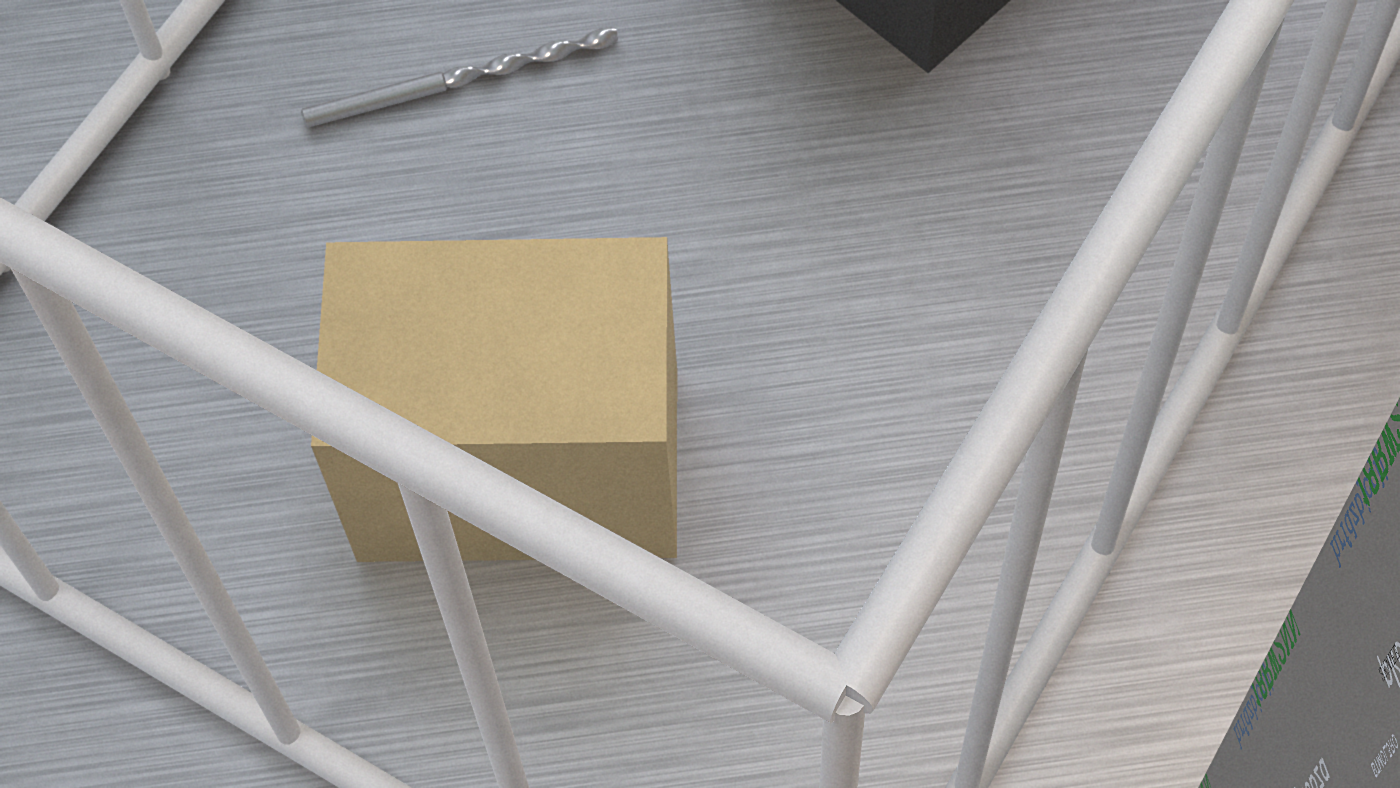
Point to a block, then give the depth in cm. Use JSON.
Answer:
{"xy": [510, 377], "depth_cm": 36.1}

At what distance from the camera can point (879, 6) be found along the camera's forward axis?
43.1 cm

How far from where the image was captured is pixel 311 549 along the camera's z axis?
0.397m

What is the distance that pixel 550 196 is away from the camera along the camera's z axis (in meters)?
0.425

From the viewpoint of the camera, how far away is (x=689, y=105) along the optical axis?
433 mm

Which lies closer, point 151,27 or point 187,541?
point 187,541

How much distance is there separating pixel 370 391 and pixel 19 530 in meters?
0.058

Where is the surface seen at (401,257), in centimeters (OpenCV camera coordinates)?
(-4.5, -2.1, 37.0)

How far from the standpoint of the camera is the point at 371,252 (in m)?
0.371

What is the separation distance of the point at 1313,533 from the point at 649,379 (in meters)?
0.114

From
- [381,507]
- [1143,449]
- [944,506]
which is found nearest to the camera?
[944,506]

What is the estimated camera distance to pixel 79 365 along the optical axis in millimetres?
262

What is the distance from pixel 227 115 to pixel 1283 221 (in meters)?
0.184

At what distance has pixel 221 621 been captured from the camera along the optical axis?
0.329 meters

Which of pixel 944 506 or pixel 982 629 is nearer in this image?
pixel 944 506

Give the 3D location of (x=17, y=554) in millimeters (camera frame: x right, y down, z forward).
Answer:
(-103, 24, 371)

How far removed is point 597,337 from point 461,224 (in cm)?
6.9

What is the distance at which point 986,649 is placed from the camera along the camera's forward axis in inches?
12.45
